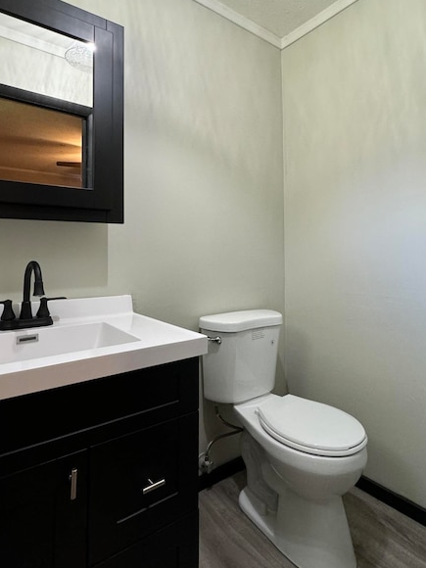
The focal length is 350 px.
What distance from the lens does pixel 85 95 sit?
47.6 inches

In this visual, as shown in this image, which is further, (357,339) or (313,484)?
(357,339)

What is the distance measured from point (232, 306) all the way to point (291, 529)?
0.93m

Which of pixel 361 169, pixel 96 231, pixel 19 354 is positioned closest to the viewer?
pixel 19 354

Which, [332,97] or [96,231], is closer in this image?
[96,231]

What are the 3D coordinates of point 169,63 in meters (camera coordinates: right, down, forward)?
(-0.20, -1.05, 1.51)

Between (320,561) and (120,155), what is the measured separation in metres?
1.64

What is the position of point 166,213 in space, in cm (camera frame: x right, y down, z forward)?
(-21, -33, 157)

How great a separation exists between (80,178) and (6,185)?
0.81 feet

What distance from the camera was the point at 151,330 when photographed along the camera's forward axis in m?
1.14

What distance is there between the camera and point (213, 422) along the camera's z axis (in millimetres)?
1808

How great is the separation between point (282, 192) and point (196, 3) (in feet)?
3.59

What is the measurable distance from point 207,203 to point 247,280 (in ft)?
1.59

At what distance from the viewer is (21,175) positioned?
1127mm

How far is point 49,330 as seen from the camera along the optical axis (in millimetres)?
1160

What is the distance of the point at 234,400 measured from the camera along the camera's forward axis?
1.63m

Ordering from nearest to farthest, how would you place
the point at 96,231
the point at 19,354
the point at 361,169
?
the point at 19,354 < the point at 96,231 < the point at 361,169

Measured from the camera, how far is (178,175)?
1.59m

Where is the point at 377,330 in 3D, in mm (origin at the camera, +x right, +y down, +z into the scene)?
(778, 207, 1653)

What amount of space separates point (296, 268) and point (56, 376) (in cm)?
151

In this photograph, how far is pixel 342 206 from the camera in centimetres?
174

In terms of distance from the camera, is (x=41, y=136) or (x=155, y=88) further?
(x=155, y=88)

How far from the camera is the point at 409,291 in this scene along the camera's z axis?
151cm
